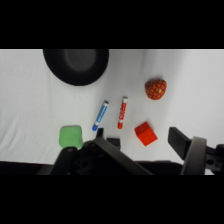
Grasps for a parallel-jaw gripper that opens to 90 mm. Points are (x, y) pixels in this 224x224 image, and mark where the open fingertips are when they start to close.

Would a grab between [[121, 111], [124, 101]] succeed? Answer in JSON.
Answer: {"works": false, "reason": "too_narrow"}

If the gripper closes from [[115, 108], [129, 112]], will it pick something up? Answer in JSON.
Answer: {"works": true}

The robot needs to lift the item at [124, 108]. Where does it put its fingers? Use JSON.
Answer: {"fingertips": [[116, 112], [126, 113]]}

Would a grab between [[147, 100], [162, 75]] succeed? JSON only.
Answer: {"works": true}

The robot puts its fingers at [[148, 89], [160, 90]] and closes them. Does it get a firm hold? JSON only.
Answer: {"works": false, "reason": "too_narrow"}

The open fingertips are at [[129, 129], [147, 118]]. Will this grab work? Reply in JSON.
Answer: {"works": false, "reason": "misses"}

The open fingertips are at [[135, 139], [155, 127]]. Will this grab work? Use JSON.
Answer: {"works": true}

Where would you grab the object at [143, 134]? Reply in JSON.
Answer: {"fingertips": [[136, 138], [154, 127]]}

